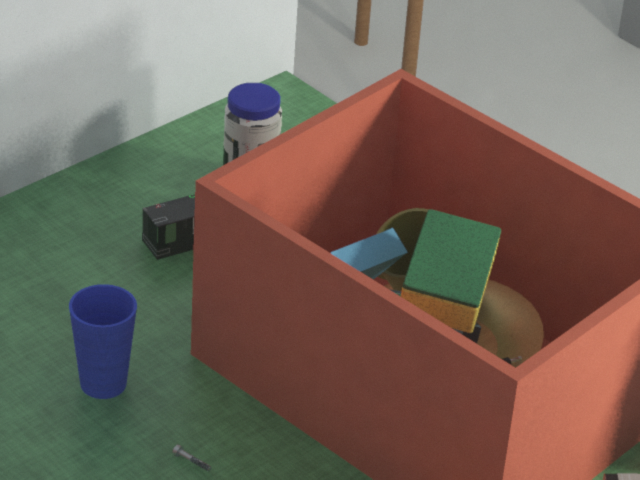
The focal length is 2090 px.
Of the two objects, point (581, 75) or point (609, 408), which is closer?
point (609, 408)

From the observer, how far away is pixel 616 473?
204.9 centimetres

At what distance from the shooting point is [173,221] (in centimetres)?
225.5

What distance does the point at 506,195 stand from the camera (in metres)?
2.151

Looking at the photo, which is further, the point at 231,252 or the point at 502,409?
the point at 231,252

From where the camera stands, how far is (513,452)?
73.78 inches

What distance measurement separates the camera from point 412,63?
372.3cm

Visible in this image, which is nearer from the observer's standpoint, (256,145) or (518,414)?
(518,414)

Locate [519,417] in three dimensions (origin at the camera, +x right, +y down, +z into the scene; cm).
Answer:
(17.6, 15.7, 184.9)

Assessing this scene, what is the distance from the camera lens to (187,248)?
7.500 feet

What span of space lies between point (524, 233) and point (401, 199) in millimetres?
170

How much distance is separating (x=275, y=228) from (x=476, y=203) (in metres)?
0.303

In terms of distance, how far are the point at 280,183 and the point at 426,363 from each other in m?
0.307

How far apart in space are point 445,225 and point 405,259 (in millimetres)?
160

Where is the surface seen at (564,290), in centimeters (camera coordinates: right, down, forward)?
(25.1, 5.2, 215.0)

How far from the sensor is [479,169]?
2.163 metres

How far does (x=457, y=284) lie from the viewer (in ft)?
6.423
